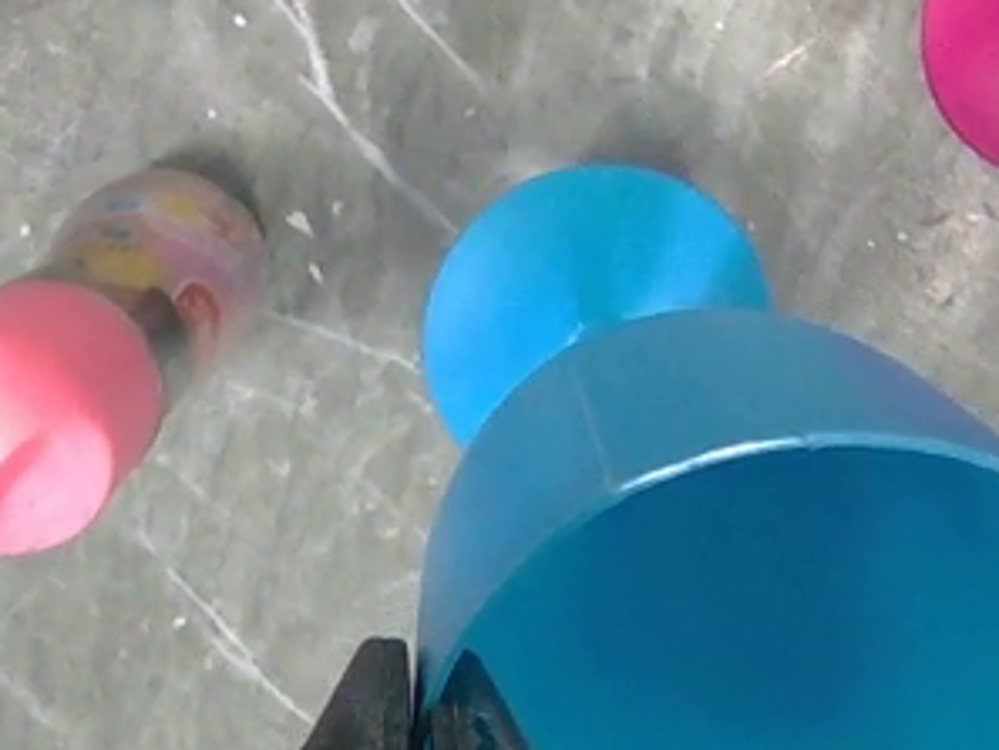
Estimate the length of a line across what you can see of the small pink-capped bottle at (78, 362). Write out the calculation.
Physical size ≈ 3.7 cm
Edge pixels: (4, 288), (153, 438)
Size in the image = sqrt((153 - 4)^2 + (438 - 288)^2) = 211 px
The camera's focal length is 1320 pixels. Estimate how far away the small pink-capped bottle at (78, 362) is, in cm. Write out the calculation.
Depth = focal length * physical size / size in the image = 1320 * 3.7 / 211 = 23.1 cm
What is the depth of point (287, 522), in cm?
36.7
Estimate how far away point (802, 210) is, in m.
0.314
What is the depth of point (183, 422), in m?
0.356
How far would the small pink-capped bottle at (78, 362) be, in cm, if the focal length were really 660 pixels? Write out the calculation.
Depth = focal length * physical size / size in the image = 660 * 3.7 / 211 = 11.6 cm
